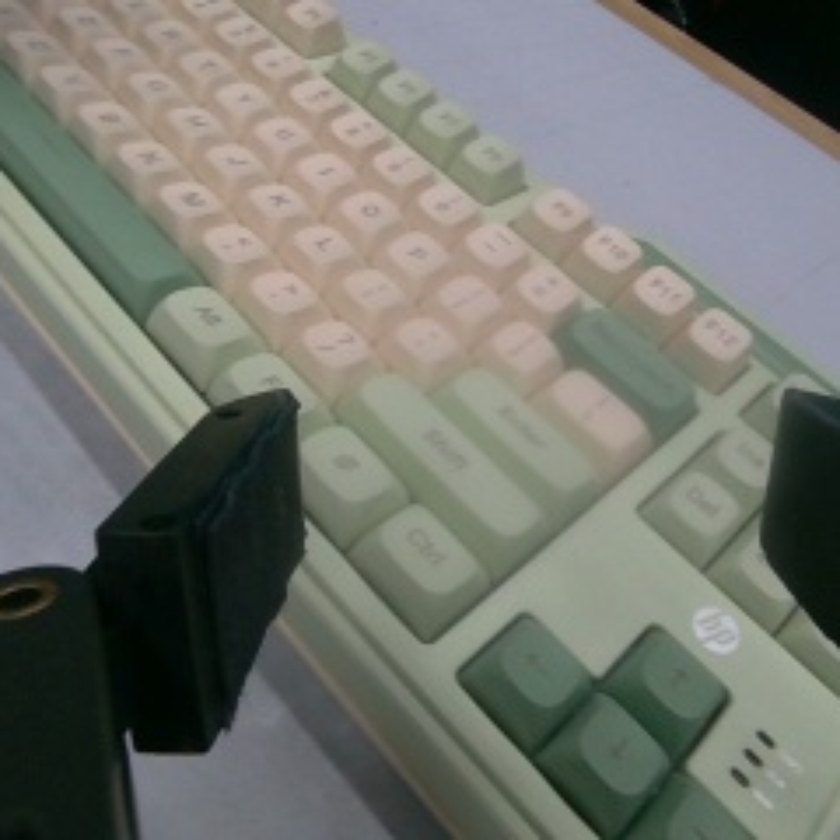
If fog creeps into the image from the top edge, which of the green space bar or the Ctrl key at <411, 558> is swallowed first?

The green space bar

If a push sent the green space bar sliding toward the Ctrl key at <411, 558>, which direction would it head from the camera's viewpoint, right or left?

Right

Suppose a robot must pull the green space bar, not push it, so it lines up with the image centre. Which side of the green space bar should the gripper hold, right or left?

Right

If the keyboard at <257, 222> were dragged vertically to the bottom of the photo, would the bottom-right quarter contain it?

No

